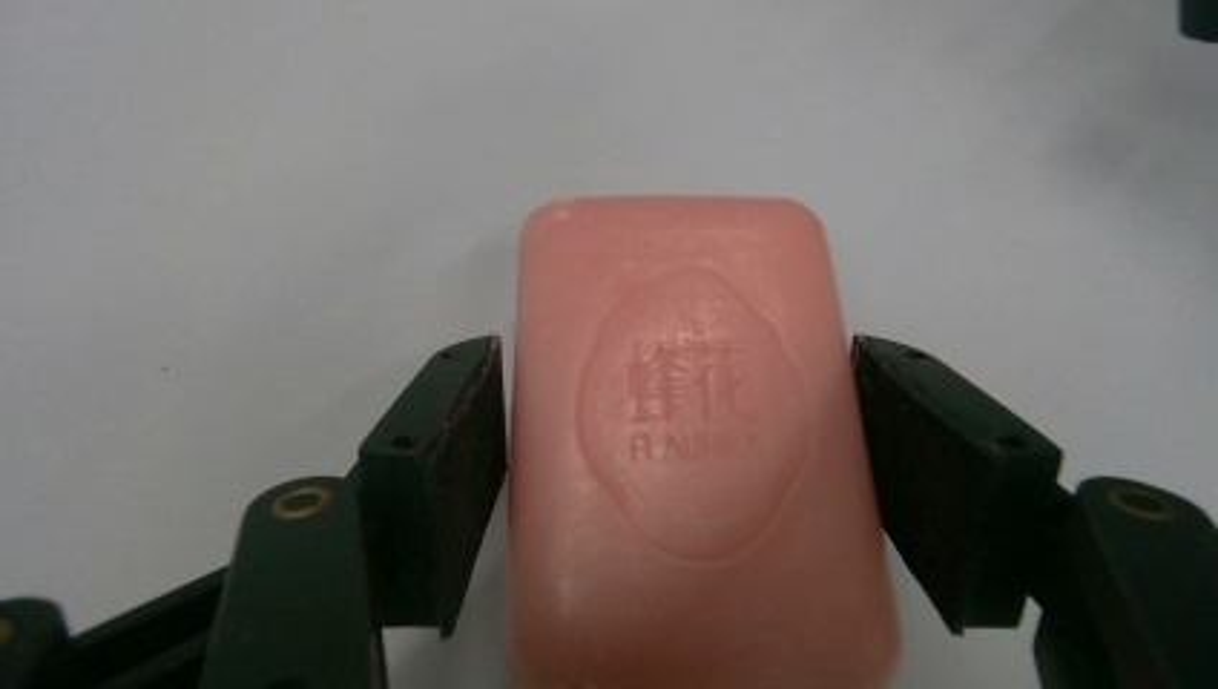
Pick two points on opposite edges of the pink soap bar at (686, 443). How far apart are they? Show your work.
Physical size ≈ 4.5 cm
Endpoints: (515, 443), (863, 443)
Size in the image = 863 - 515 = 348 px
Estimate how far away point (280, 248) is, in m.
0.131
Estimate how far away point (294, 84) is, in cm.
14.8
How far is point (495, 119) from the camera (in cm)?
14.5
